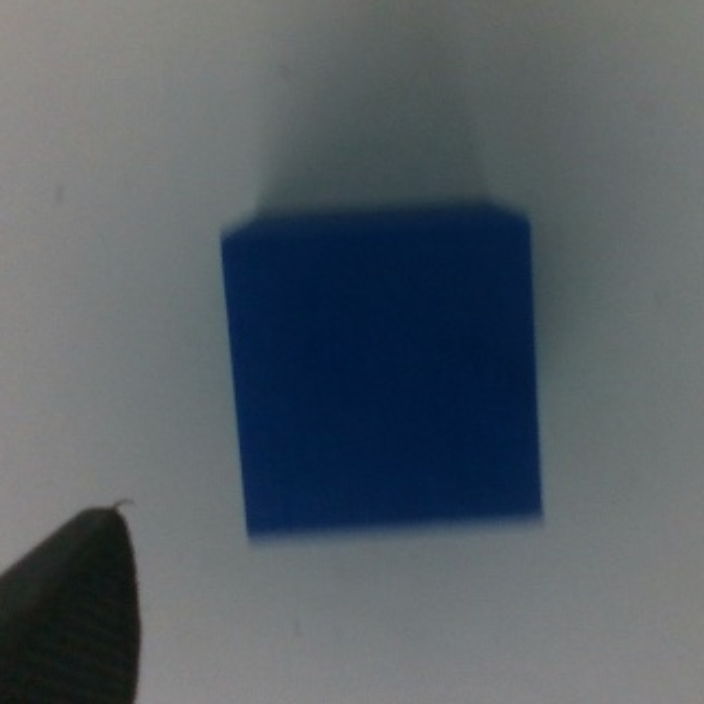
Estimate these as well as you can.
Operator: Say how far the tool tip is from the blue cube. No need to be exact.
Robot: Distance from the claw tips to the blue cube is estimated at 2 inches.
